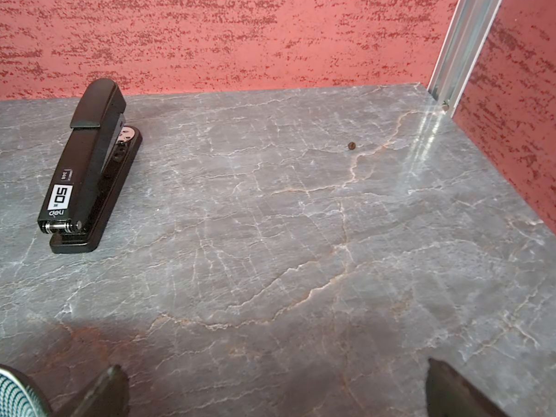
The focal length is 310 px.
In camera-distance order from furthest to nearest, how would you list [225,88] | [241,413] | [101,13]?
[225,88] → [101,13] → [241,413]

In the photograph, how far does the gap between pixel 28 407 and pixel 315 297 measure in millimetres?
157

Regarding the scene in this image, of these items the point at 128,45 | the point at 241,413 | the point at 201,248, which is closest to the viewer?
the point at 241,413

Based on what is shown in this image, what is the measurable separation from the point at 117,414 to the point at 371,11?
44.3cm

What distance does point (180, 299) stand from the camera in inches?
8.37

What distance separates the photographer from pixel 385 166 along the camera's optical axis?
0.31 m

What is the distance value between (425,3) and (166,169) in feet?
1.21

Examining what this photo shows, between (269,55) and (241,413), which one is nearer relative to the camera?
(241,413)

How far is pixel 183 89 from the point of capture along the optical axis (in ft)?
1.36

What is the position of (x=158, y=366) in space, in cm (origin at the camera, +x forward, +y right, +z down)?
(18.4, -7.1, 8.7)

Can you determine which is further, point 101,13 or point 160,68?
point 160,68

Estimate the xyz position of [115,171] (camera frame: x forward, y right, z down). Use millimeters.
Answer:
(278, -148, -32)

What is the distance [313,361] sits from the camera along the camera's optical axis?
0.616 ft

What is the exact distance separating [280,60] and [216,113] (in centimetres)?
11.6

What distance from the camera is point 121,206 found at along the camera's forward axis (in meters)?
0.27

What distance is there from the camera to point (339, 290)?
21.9 centimetres

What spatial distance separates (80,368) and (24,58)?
0.37 metres

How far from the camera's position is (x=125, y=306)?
20.8 cm

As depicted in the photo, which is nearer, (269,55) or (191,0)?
(191,0)

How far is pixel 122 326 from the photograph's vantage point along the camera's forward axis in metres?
0.20

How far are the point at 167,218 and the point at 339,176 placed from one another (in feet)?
0.53

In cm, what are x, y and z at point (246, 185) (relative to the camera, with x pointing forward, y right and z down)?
(28.9, -3.0, -2.0)

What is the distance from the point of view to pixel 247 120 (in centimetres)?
36.2
